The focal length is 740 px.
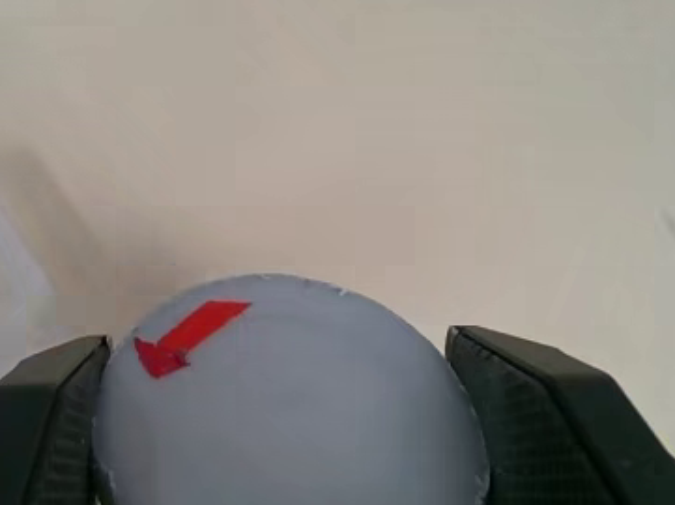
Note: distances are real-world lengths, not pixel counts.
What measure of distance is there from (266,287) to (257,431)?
0.079 ft

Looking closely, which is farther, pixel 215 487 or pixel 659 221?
pixel 659 221

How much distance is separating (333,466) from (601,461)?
2.7cm

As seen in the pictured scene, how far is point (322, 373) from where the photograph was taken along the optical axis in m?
0.090

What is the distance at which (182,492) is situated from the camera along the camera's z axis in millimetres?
76

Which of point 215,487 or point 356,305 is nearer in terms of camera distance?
point 215,487

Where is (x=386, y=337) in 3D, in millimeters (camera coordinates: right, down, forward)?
(6, 11, 97)

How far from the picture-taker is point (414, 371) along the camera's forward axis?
0.094m

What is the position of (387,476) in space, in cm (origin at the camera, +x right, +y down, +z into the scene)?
(0.5, 2.4, 8.1)

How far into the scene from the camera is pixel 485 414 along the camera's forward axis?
0.306ft

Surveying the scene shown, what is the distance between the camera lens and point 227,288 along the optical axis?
0.100 m

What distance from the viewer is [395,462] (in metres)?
0.083

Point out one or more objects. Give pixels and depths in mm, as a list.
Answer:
- lid (288, 449): 81 mm

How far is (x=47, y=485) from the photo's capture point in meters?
0.064

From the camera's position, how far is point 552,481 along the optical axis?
0.076 metres

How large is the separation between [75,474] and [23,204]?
189mm

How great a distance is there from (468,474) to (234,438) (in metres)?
0.027
